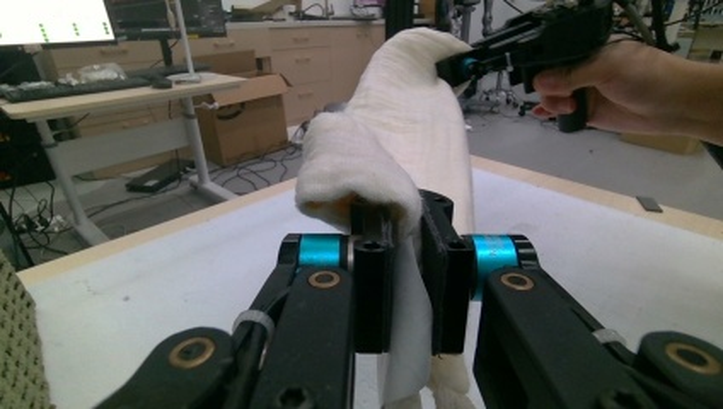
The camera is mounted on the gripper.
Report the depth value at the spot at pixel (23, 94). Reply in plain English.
4.1 feet.
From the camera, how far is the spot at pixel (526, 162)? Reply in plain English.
I'd estimate 8.2 feet.
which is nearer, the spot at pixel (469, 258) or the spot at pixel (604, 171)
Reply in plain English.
It looks like the spot at pixel (469, 258) is nearer.
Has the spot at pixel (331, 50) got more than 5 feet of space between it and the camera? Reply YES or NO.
YES
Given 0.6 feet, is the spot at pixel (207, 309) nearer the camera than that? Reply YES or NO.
NO
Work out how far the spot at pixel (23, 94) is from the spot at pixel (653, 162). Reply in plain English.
About 10.8 feet, straight-line.
